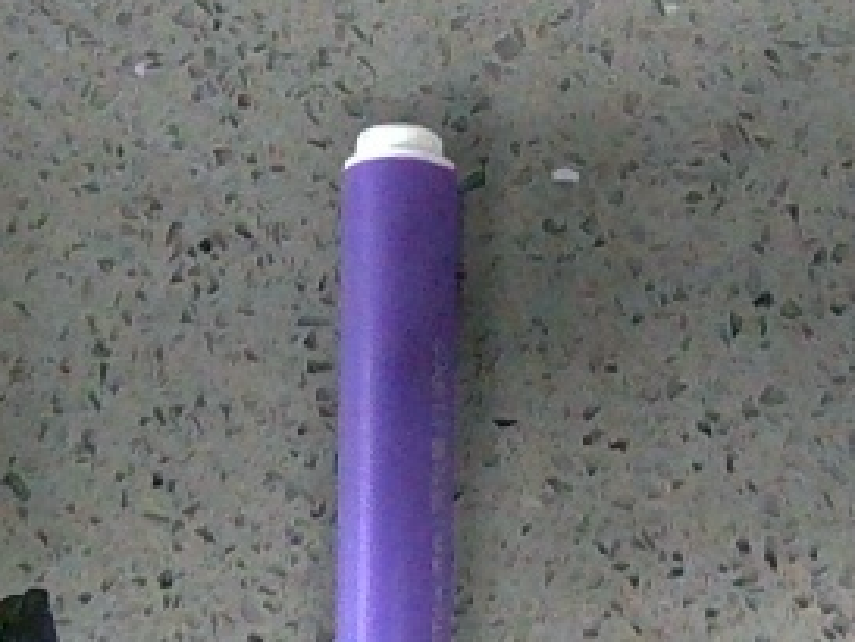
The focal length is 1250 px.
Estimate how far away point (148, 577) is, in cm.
17.4
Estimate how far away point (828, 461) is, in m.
0.17
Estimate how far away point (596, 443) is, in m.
0.17
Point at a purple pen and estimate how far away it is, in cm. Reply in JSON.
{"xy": [402, 186], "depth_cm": 16.3}
